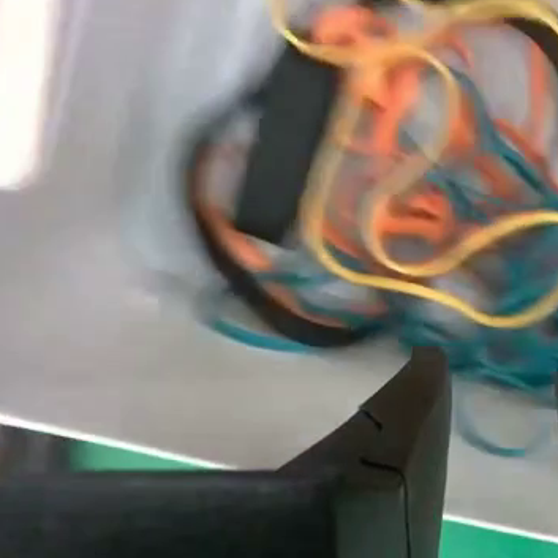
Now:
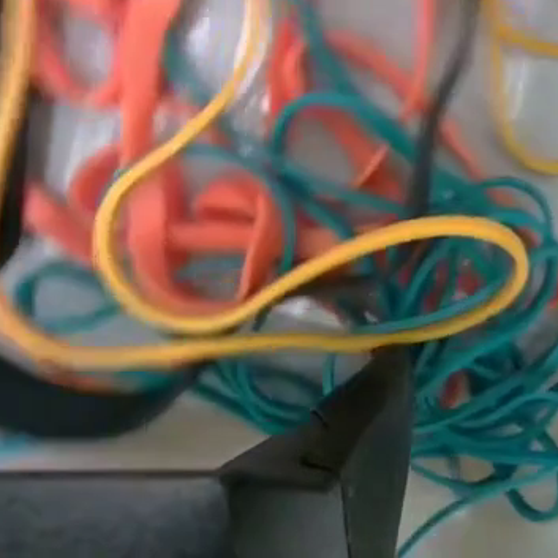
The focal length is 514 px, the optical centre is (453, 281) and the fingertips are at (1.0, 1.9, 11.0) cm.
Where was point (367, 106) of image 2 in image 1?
[506, 152]
